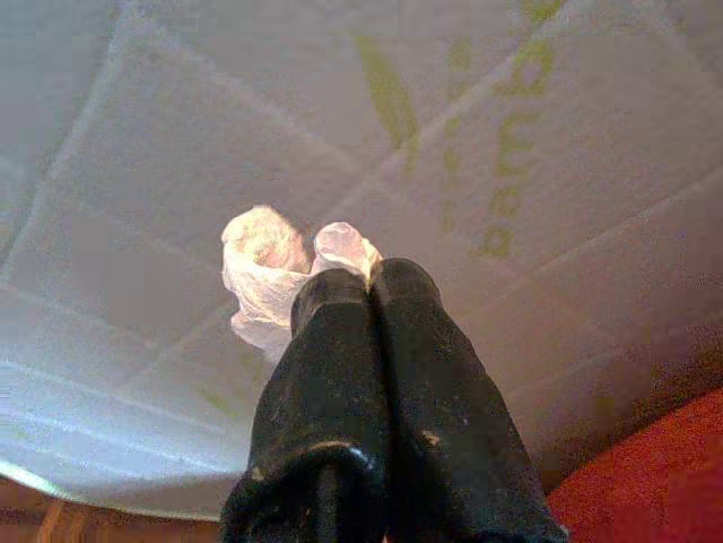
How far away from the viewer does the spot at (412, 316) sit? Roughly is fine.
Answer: 72 millimeters
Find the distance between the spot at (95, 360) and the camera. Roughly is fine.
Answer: 355 millimeters
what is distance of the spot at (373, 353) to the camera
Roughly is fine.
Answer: 65 millimeters
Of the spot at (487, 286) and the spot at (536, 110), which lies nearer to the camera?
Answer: The spot at (536, 110)
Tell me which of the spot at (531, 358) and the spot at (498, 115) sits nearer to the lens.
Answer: The spot at (498, 115)
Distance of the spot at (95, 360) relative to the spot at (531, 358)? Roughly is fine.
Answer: 334 millimeters
